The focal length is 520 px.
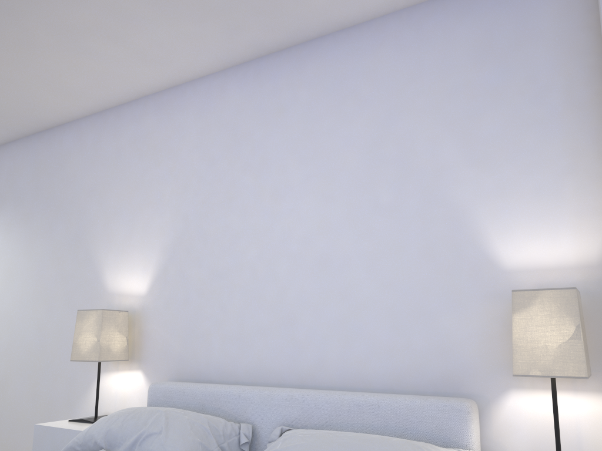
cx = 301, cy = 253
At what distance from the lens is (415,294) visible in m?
2.13

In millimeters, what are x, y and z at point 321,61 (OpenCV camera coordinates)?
(99, -940, 2545)

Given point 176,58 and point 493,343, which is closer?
point 493,343

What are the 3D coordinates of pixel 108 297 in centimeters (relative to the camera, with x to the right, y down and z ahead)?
(-115, 26, 310)

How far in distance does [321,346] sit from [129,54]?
1.81 metres

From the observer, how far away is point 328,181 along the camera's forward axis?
2.42 m

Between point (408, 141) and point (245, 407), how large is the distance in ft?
4.45

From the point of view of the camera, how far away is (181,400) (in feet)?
8.09

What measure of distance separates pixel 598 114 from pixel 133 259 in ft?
7.93

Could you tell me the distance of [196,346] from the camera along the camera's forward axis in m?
2.69

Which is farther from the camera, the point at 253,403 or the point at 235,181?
the point at 235,181

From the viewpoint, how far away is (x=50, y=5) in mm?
2337

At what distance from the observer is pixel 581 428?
1758 mm

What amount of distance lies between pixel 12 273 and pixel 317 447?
2.88 metres

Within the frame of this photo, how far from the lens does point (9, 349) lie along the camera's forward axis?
355 centimetres

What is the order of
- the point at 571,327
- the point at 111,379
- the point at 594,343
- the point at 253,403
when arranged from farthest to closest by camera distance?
the point at 111,379, the point at 253,403, the point at 594,343, the point at 571,327

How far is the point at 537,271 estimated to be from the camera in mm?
1903

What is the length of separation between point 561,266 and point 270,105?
5.18 ft

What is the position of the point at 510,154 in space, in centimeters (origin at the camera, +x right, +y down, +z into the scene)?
(81, -38, 201)

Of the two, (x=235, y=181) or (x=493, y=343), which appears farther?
(x=235, y=181)

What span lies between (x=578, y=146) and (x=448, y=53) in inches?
26.5

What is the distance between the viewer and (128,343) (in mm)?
2868

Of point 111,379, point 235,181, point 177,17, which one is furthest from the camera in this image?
point 111,379
